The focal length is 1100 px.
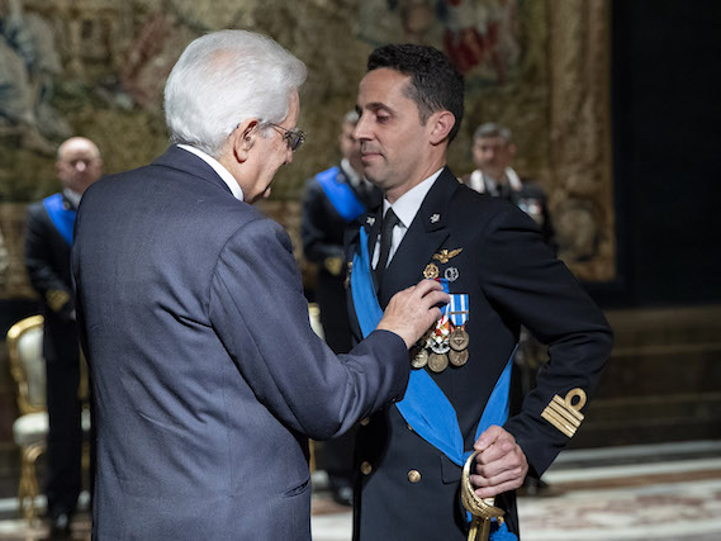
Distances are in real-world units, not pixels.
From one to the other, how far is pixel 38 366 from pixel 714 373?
4.37 metres

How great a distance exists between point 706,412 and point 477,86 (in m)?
2.62

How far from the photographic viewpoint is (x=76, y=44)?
242 inches

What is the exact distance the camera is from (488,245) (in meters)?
2.06

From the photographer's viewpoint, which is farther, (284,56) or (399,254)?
(399,254)

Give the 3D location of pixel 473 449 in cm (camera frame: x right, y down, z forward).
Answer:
(21, 34, 208)

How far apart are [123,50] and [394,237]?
14.4 ft

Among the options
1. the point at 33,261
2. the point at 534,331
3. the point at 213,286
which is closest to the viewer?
the point at 213,286

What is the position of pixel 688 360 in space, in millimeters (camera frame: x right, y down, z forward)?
(2159, 592, 7257)

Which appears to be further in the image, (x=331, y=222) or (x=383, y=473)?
(x=331, y=222)

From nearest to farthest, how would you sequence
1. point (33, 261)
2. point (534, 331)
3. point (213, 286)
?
point (213, 286) < point (534, 331) < point (33, 261)

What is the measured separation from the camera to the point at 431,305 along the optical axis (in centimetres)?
188

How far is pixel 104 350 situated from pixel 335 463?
395cm

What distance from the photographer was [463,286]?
6.82ft

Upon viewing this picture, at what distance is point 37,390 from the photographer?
5450 millimetres

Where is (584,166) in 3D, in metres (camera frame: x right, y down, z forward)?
(1.44, -0.67, 7.07)

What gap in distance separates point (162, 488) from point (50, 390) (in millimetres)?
3623

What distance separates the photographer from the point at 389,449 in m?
2.10

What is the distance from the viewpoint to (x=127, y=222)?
169cm

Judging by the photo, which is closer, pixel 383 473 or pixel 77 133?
pixel 383 473

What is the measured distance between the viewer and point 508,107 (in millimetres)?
6953

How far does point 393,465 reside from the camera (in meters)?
2.08

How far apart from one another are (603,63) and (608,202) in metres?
0.89
